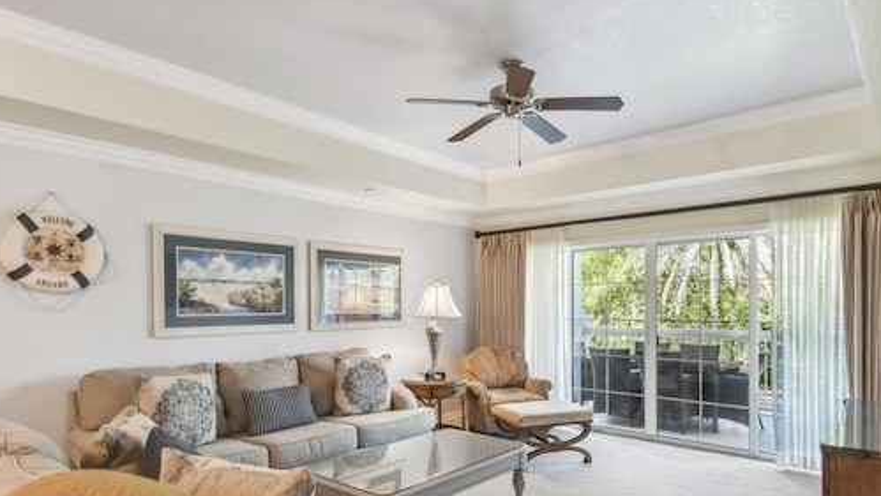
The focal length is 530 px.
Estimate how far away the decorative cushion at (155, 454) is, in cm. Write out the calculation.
Endpoints: (151, 429), (195, 454)
Actual size ≈ 20.4 cm
Size in pixels = √((195 - 151)² + (454 - 429)²) = 51 px
Distance = focal length · actual size / size in pixels = 530 · 20.4 / 51 = 212.0 cm
